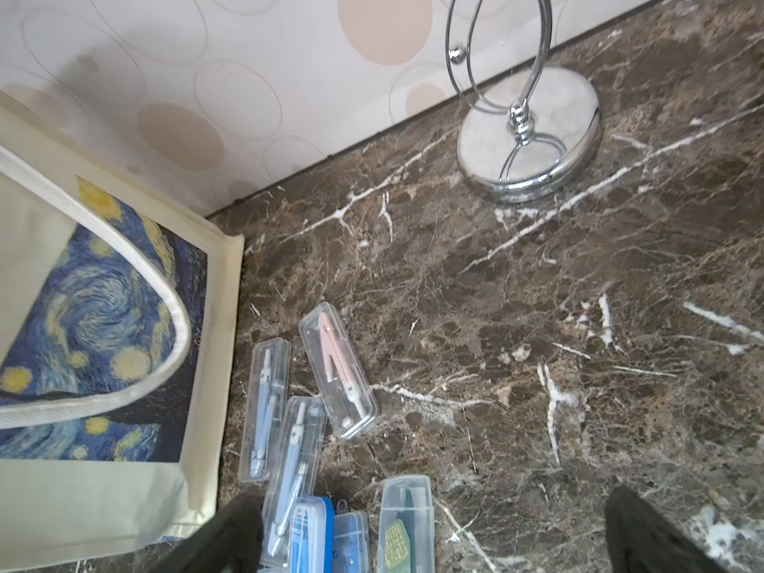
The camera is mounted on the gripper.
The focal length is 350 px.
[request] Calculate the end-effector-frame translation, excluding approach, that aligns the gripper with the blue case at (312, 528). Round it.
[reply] 10 cm to the left; 19 cm down
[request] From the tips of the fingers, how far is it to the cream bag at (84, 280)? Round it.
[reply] 35 cm
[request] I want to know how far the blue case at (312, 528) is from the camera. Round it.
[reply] 28 cm
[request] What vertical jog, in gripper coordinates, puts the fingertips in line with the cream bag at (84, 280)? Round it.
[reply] 2 cm down
